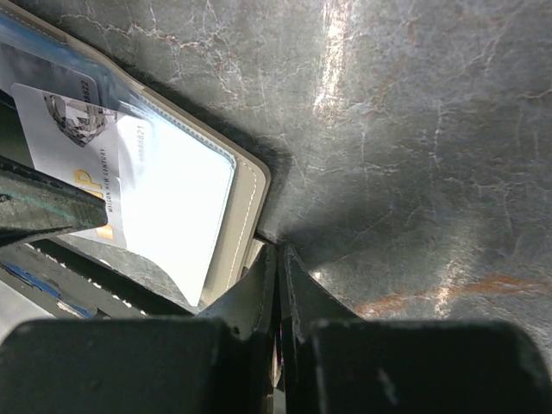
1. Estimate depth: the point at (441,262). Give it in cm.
11.7
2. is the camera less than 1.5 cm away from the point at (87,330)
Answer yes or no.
No
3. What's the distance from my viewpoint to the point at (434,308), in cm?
12.8
